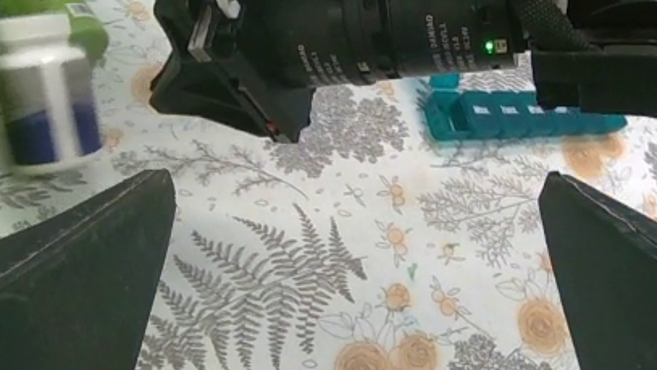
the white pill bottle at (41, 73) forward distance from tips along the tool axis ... 0.153m
